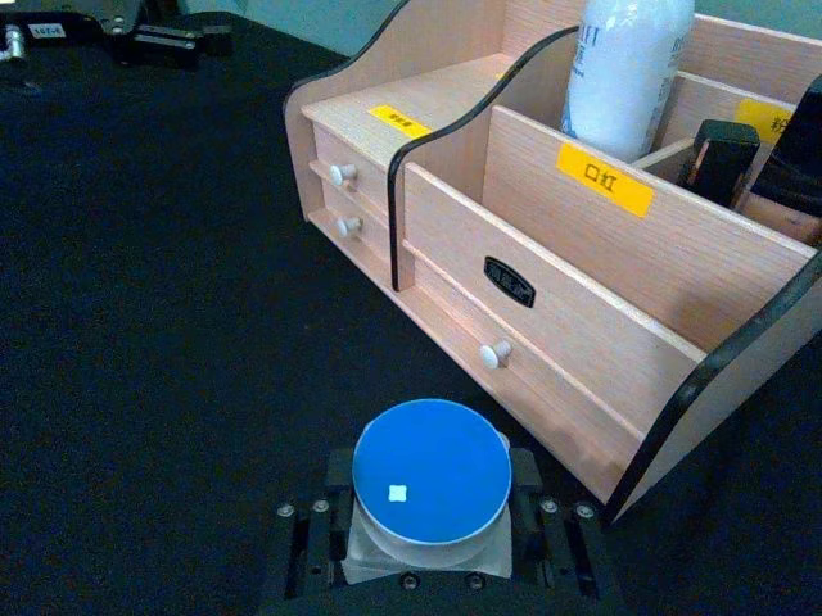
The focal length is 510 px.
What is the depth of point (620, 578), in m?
0.195
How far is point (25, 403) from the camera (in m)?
0.258
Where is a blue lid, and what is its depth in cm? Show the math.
Position in the image: (432, 462)
Edges: (353, 471), (510, 471)
Size in the image = 510 − 353 = 157 px
True size ≈ 4.4 cm
Depth = focal length × true size ÷ size in the image = 510 × 4.4 ÷ 157 = 14.3 cm
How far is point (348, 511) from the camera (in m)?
0.138
